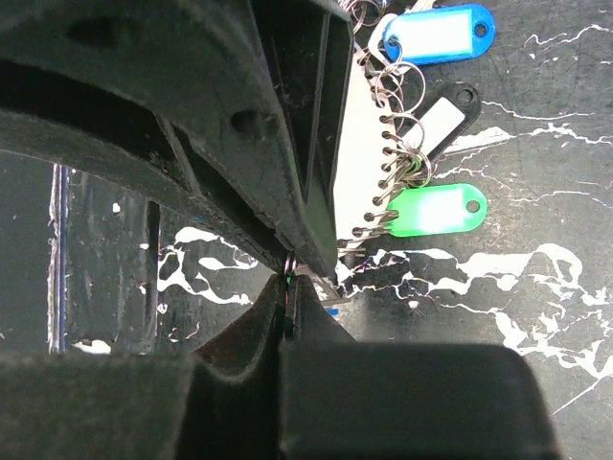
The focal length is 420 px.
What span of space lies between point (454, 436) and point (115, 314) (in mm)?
264

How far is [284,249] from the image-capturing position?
0.433ft

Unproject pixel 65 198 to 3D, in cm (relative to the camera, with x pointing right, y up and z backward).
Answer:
(-15.1, 1.9, -26.0)

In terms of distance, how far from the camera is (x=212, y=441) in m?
0.042

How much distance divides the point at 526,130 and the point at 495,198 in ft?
0.106

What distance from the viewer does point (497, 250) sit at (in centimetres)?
18.8

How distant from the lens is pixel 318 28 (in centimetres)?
10.2

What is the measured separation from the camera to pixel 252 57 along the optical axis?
62 millimetres

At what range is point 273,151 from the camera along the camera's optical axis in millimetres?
85

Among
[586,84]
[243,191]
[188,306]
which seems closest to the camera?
[243,191]

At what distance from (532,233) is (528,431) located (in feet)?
0.581

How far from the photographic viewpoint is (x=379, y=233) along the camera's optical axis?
195mm

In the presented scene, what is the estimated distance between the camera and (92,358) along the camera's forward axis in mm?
33

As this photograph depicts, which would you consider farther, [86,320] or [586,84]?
[86,320]

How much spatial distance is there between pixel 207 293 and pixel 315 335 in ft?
0.519

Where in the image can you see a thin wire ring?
[289,270]

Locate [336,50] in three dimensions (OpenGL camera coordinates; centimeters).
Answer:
(0.9, 5.2, -12.0)

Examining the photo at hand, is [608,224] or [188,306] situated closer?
[608,224]

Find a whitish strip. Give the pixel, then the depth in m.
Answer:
(360, 144), 0.182 m
